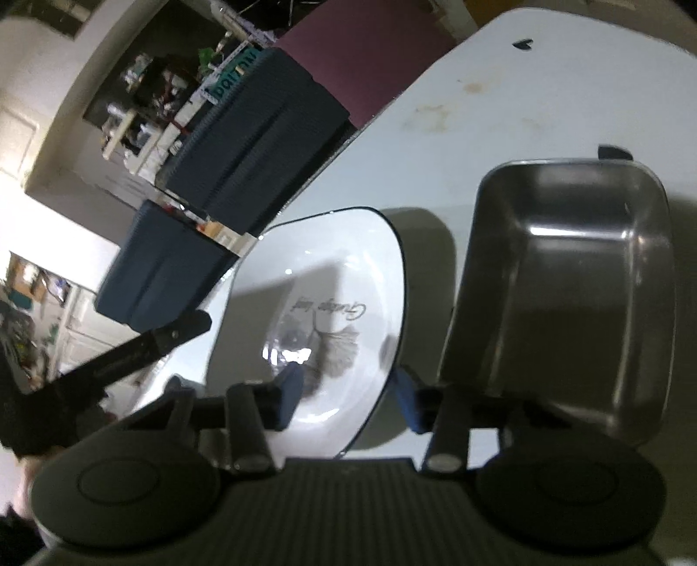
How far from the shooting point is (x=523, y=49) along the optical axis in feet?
0.705

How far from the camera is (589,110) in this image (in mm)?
158

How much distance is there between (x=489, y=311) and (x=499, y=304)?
1.1cm

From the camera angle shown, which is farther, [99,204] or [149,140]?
[99,204]

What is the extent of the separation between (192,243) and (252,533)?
782mm

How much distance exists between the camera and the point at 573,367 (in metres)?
0.128

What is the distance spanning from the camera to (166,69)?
1.223 meters

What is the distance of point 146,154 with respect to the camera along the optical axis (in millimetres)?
1412

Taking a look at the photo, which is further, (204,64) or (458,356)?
(204,64)

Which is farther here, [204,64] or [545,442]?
[204,64]

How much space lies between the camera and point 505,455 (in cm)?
5.6

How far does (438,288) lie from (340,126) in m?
0.622

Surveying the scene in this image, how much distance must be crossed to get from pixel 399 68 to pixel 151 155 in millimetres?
1435

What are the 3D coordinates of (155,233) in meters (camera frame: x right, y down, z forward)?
(-0.456, -0.150, 0.647)

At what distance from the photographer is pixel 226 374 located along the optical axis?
0.204m

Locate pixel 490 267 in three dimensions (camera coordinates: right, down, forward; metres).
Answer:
(0.074, -0.016, 0.156)

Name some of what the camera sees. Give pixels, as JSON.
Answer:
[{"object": "plate", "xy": [330, 278]}]

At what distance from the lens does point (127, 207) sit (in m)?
1.791
